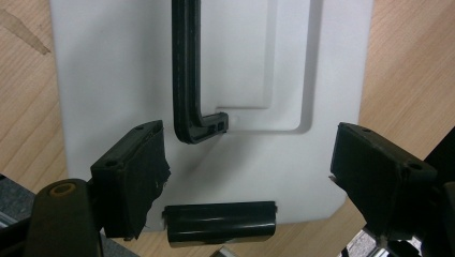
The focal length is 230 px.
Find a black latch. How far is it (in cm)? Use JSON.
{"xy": [220, 222], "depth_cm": 14.2}
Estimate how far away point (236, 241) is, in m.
0.152
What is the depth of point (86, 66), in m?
0.123
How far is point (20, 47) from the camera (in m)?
0.139
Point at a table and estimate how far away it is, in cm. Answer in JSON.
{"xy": [412, 69], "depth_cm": 17.4}
